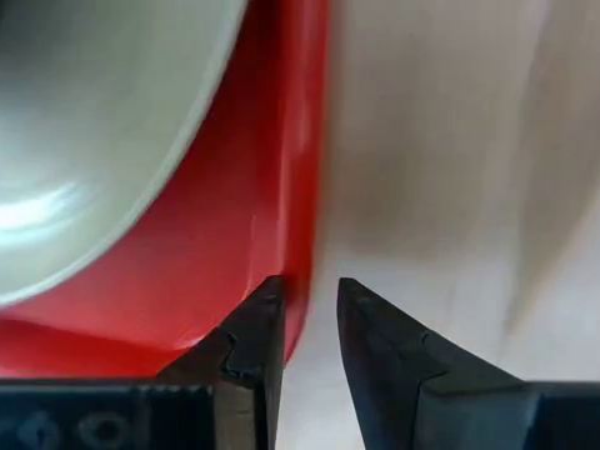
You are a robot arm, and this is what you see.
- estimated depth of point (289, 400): 15.2 cm
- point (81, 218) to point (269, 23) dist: 8.4 cm
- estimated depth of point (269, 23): 10.9 cm
